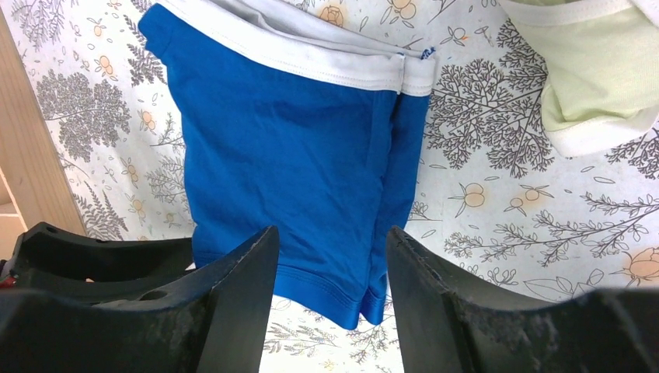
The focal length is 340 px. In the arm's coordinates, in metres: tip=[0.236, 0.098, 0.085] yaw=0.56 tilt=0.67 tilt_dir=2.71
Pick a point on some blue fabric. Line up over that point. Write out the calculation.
Blue fabric: at (291, 136)
Spot straight below the gripper: (376, 186)
Error right in the image ≈ -0.057 m
Error up in the image ≈ 0.028 m
Image right, in the arm's axes = (cos(yaw), sin(yaw)) = (cos(0.56), sin(0.56)) = (0.847, 0.531)
Image up, in the arm's axes = (-sin(yaw), cos(yaw)) = (-0.531, 0.847)
Move = error right × image right + error up × image up = -0.057 × (0.847, 0.531) + 0.028 × (-0.531, 0.847) = (-0.063, -0.007) m
New position = tip + move = (0.236, 0.098) + (-0.063, -0.007) = (0.173, 0.091) m
Distance to move = √((-0.063)² + (-0.007)²) = 0.063 m
Lined up already (within 0.02 m)? 0.063 ≥ 0.02, so no
